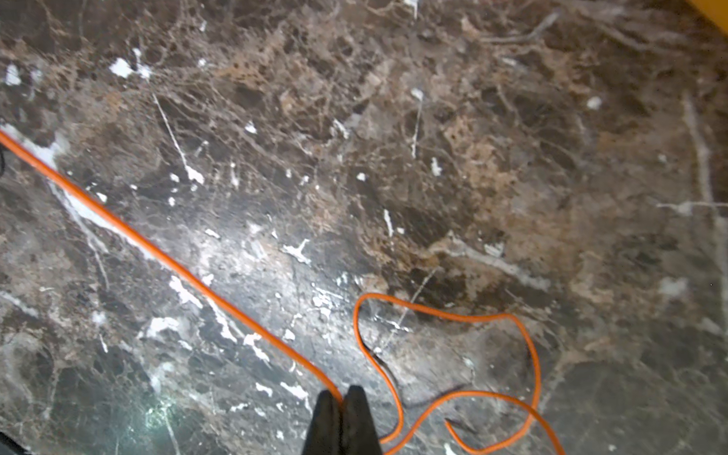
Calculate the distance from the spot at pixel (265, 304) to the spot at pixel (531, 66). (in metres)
0.139 m.
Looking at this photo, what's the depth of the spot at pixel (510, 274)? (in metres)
0.131 m.
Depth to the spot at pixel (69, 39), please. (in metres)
0.140 m.
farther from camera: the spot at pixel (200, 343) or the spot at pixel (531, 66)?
The spot at pixel (200, 343).
